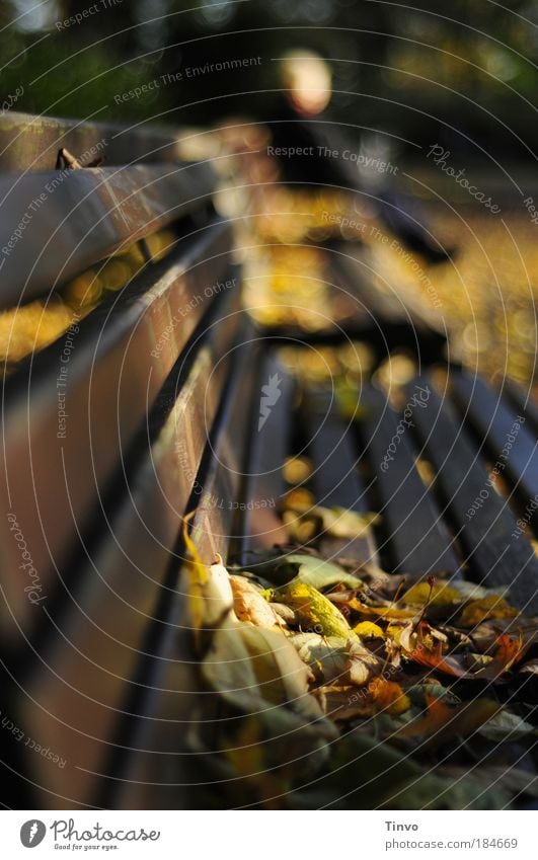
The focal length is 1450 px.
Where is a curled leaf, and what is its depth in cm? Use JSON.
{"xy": [449, 720], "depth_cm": 90.5}
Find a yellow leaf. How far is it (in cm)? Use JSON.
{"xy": [195, 582], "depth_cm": 86.2}
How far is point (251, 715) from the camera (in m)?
0.84
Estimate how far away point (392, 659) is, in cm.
97.3
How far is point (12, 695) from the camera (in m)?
0.68
